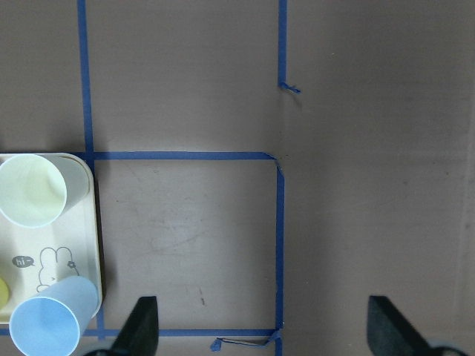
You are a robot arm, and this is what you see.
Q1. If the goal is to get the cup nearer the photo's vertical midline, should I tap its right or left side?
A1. left

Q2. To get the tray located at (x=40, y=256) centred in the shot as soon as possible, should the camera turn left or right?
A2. left

